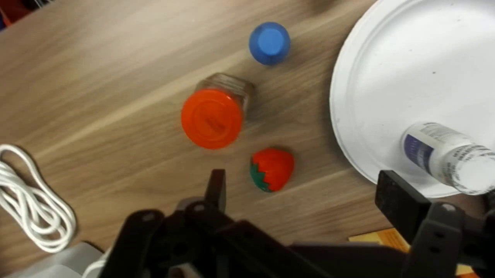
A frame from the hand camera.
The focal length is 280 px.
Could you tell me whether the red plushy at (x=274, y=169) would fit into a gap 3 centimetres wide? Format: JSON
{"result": false}
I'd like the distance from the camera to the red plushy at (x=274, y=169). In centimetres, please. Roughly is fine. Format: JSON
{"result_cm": 28}
